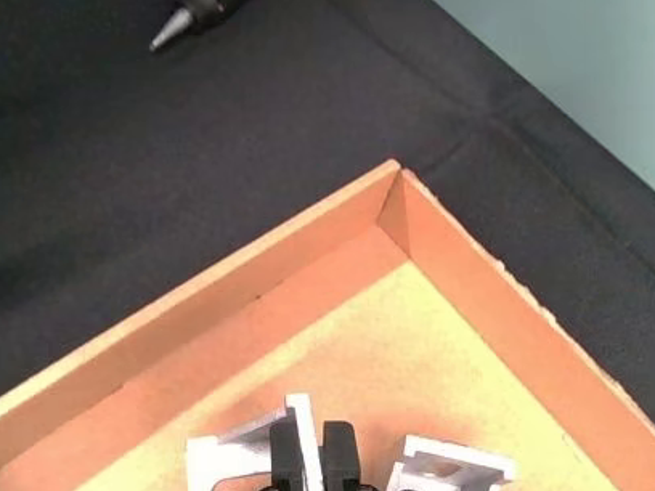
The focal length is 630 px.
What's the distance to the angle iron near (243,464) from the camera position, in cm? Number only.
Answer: 16.8
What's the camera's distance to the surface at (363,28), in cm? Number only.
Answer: 34.5
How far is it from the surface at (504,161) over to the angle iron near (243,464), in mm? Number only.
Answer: 209
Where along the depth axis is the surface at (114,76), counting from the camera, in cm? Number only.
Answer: 29.9
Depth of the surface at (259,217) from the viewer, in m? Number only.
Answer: 0.279
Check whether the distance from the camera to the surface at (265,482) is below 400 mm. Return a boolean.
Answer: True
